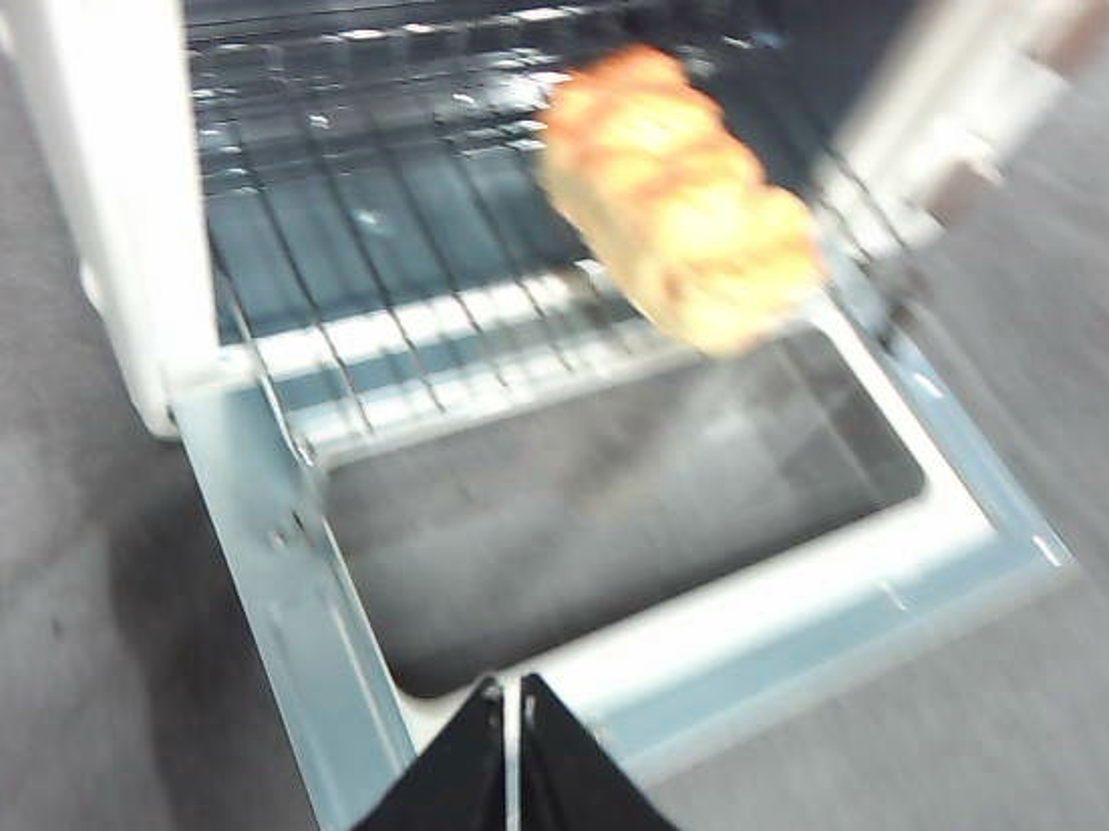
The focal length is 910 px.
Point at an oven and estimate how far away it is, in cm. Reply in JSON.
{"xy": [465, 471], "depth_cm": 35.9}
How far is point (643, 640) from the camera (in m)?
0.306
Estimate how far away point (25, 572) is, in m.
0.303
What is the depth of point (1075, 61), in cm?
32.7
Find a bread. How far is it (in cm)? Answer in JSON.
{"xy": [707, 246], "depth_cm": 28.1}
